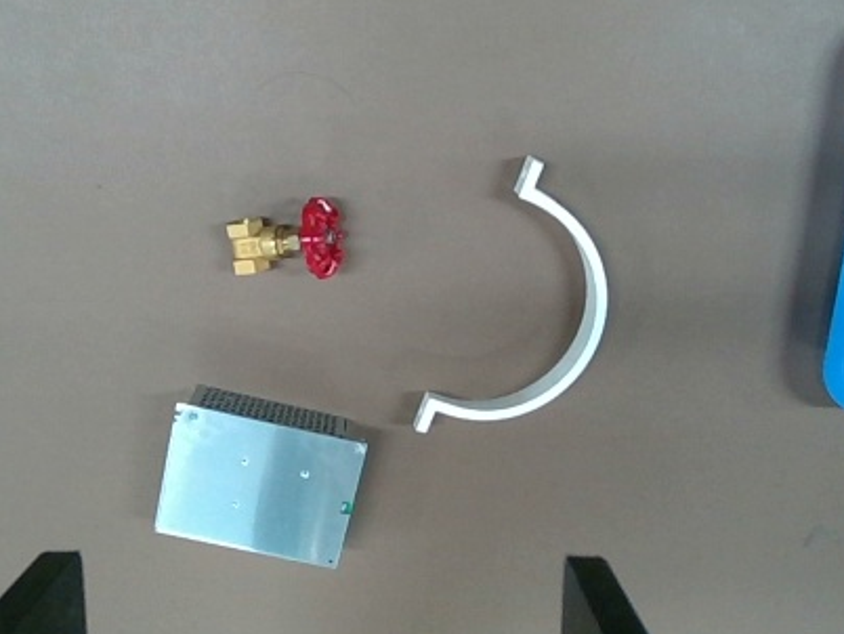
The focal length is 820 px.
**How wide does the silver box measure?**
12.8 centimetres

**I want to know how far the silver box is from the camera.**
54.8 centimetres

**Where along the depth axis is the red handwheel, counting from the camera?**
50.8 centimetres

